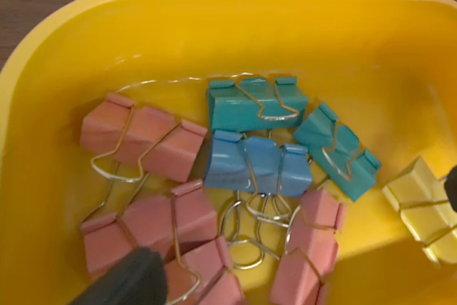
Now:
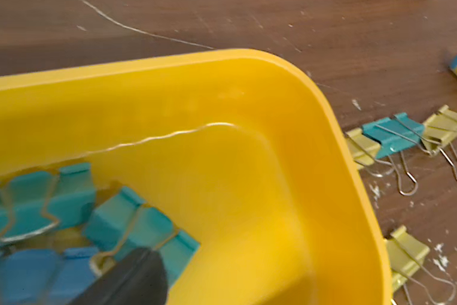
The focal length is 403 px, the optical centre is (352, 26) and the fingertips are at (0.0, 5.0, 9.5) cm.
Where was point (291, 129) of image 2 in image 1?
out of view
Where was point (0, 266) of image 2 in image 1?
[242, 145]
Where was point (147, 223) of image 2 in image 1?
[342, 137]
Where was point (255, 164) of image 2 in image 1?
[422, 106]
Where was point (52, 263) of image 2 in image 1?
[278, 152]
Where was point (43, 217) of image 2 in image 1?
[283, 108]
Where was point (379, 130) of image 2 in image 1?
out of view
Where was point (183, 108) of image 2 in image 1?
[371, 44]
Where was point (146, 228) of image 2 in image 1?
[342, 141]
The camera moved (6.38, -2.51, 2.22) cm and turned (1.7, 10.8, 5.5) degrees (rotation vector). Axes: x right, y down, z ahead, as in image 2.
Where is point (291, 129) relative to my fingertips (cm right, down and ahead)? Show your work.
In image 1: out of view, so can't triangulate
Depth by eye: about 25.5 cm
Right of the camera: about -3.9 cm
Down from the camera: about 6.0 cm
Offset = (right, down, depth) - fingertips = (-3.9, 6.0, 25.5) - (0.0, 5.0, 9.5) = (-3.9, 1.0, 16.0) cm
Would the fingertips close on that exact spot? no
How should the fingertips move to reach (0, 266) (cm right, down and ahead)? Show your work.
In image 1: (242, 145)
Lens distortion: small
Corrected for the turn = (242, 145) rotated by (-1.7, -10.8, -5.5) degrees = (167, 182)
Disparity in x = 167 - 0 = 167 px
Pixels from centre = 167 - 352 = -185 px
Depth = (focal length * move right - pixels from centre * move ahead) / disparity = (403 * 6.38 - (-185) * 2.22) / 167 = (2571.14 - (-410.7)) / 167 = 2981.84 / 167 = 17.9 cm
Right of the camera: about -15.7 cm
Down from the camera: about 10.0 cm
Offset = (right, down, depth) - fingertips = (-15.7, 10.0, 17.9) - (0.0, 5.0, 9.5) = (-15.7, 5.0, 8.4) cm
Would the fingertips close on that exact spot? no
